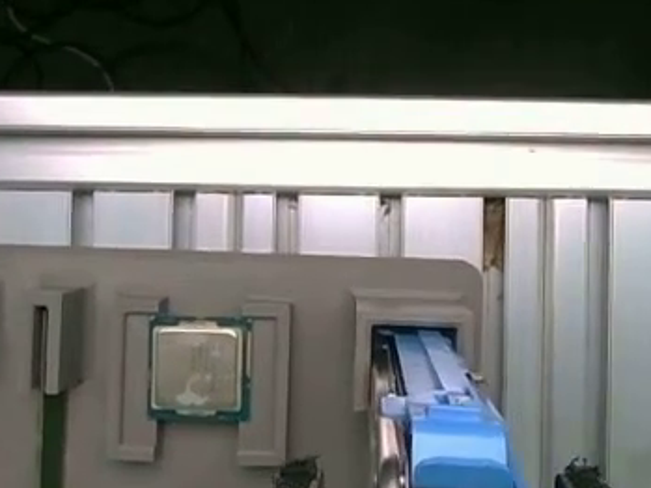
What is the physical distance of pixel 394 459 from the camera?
0.139 m

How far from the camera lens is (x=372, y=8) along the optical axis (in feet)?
3.566

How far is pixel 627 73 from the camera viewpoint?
107.5 cm

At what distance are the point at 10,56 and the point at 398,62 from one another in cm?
59.7

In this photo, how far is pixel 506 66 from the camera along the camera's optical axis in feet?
3.551

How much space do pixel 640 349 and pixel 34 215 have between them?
0.781 ft

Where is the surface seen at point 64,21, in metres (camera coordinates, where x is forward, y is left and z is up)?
(1.127, 0.400, 0.343)

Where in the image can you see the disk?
(457, 481)

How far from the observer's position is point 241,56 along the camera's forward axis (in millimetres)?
1107

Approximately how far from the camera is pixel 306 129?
28.1 centimetres

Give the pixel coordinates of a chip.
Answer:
[198,367]

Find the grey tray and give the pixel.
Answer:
(43, 278)

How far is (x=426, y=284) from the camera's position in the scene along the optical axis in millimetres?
274

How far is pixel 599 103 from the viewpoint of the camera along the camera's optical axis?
274 millimetres

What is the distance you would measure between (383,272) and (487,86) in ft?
2.874

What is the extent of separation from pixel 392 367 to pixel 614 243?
4.97 inches

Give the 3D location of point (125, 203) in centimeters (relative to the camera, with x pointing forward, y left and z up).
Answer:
(28.7, 7.6, 1.6)
